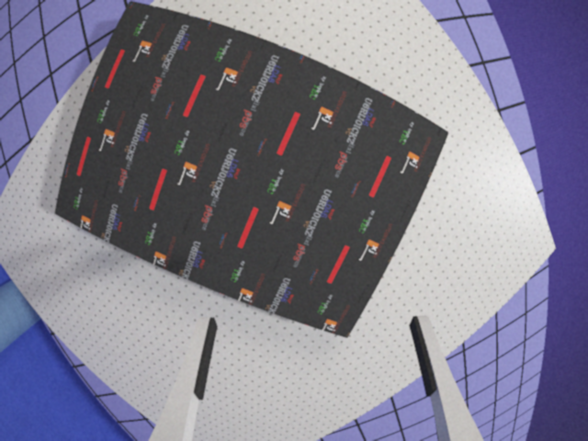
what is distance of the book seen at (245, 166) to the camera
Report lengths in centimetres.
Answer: 17.5cm
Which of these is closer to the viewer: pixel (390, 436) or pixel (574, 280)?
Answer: Pixel (390, 436)
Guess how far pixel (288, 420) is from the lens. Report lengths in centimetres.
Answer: 25.9cm
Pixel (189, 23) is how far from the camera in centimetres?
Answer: 15.3cm
